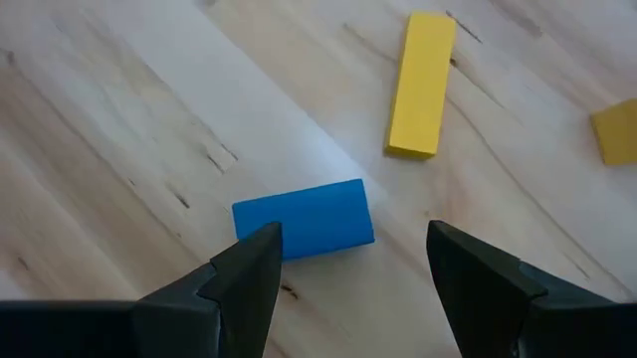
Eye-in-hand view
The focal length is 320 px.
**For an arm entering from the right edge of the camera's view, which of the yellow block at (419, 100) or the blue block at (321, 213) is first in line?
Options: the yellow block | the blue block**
the yellow block

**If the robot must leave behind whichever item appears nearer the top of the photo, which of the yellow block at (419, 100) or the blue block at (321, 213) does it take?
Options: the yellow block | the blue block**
the blue block

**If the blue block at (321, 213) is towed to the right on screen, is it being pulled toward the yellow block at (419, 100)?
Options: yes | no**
yes

